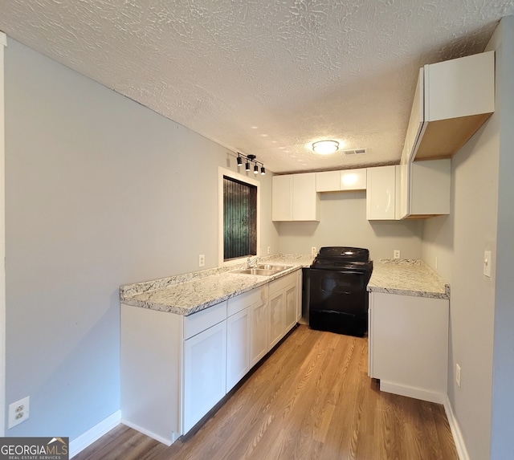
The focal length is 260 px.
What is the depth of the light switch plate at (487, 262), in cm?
118.8
